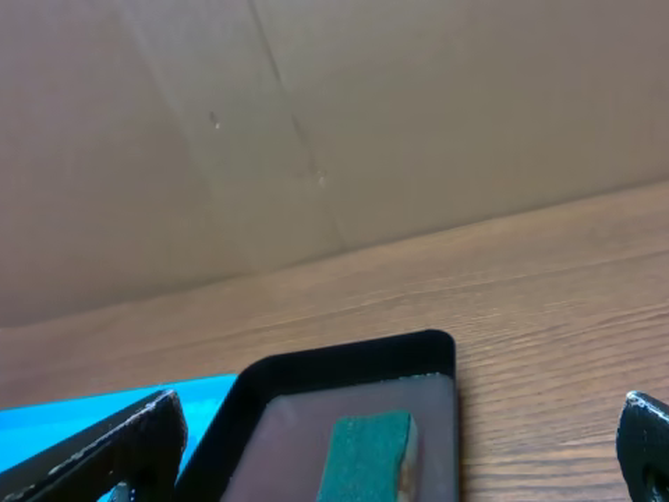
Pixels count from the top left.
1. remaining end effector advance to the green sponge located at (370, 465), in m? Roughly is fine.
Still 0.13 metres.
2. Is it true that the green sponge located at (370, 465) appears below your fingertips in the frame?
Yes.
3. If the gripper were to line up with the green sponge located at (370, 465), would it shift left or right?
For the green sponge located at (370, 465), it's left.
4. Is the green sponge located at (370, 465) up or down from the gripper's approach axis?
Shift down.
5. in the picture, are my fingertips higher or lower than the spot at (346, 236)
The fingertips are lower in the picture.
